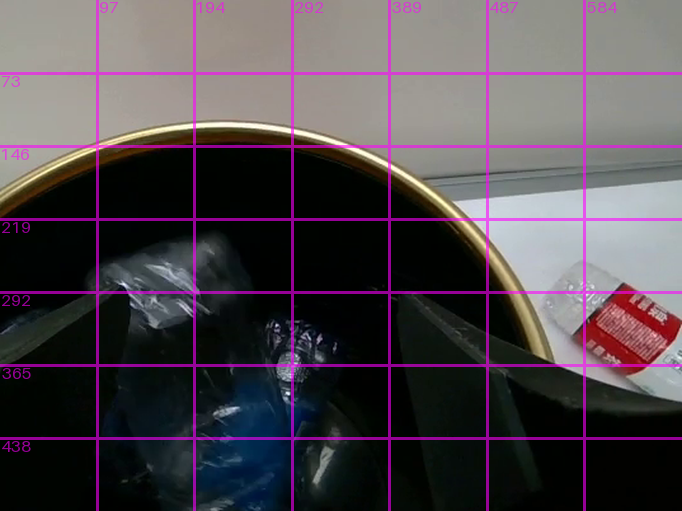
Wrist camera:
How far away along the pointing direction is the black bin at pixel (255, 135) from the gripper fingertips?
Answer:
9.5 centimeters.
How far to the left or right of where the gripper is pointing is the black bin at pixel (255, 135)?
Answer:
Left 0.6 centimeters.
